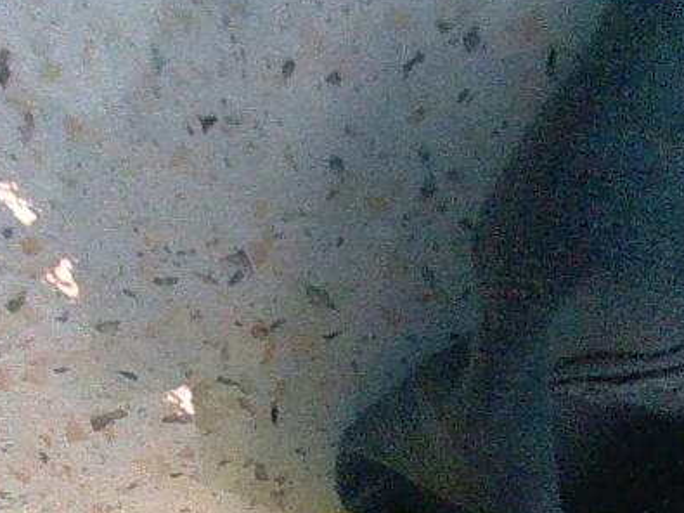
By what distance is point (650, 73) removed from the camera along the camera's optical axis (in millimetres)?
68

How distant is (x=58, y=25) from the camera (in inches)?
2.56

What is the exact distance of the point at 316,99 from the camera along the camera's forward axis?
0.229ft

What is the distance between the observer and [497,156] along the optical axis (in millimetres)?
73

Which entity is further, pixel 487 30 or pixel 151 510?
pixel 151 510

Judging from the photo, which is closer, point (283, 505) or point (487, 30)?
point (487, 30)

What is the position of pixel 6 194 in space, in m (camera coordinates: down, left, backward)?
(-0.006, 0.035, -0.071)

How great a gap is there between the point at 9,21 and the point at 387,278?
0.149ft

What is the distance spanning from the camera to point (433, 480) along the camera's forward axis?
8.1 cm

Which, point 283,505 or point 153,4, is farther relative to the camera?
point 283,505

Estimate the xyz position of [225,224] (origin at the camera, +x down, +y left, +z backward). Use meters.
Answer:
(-0.003, 0.013, -0.074)

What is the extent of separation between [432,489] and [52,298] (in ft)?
0.164

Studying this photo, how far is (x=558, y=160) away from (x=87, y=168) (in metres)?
0.049

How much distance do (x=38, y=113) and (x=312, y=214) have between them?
2.9cm

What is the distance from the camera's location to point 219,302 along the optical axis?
7.8cm

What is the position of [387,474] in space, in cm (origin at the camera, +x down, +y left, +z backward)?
(2.8, -0.6, -8.5)

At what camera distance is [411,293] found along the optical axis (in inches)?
3.14

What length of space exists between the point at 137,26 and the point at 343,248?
0.100 feet

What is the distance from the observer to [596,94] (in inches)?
2.71

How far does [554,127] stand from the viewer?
71 millimetres

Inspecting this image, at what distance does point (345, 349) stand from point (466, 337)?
1.5cm
